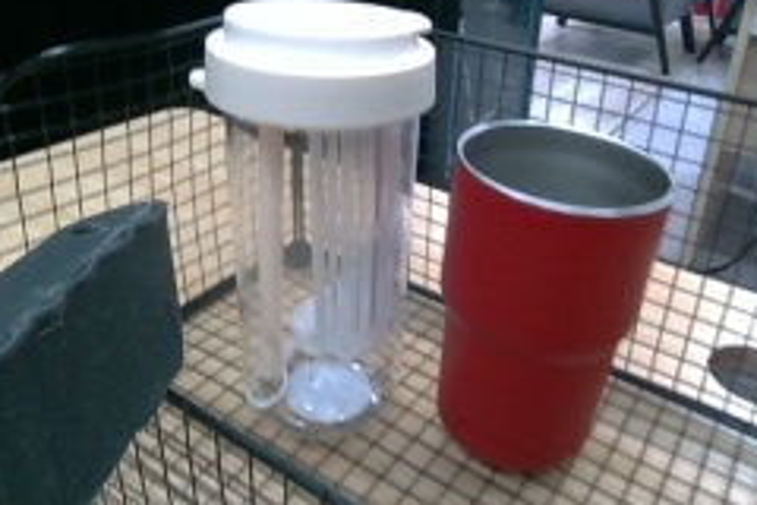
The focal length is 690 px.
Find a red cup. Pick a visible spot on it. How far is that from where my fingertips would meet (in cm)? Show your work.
Where the fingertips would meet: pixel (509, 232), depth: about 11.2 cm
Red cup: pixel (575, 298), depth: about 24.0 cm
Forward = object depth - fingertip depth = 24.0 - 11.2 = 12.8 cm
Right of the fingertips: about 3.4 cm
Down from the fingertips: about 3.3 cm
Distance = sqrt(forward^2 + right^2 + down^2) = sqrt(12.8^2 + 3.4^2 + 3.3^2) = 13.6 cm
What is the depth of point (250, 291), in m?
0.273
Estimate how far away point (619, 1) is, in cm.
319.5
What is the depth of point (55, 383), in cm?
6.4
